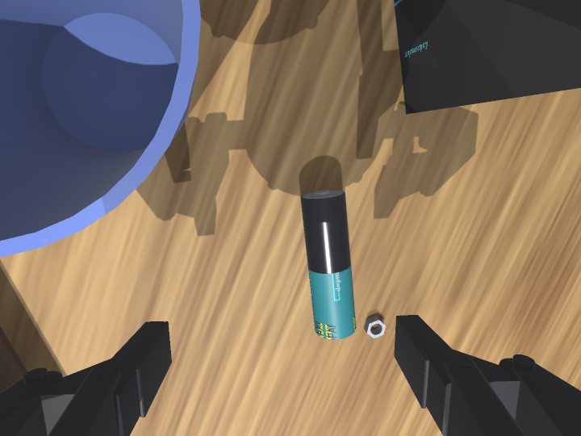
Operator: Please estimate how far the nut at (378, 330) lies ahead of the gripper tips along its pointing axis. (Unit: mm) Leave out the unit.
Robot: 73
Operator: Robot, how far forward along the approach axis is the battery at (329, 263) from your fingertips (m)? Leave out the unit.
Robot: 0.050
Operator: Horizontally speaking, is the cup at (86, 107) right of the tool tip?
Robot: no
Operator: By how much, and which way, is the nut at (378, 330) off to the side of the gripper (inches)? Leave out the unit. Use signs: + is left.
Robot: -2.1
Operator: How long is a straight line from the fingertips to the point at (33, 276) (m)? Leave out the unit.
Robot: 0.127
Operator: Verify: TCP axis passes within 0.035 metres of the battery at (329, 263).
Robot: yes
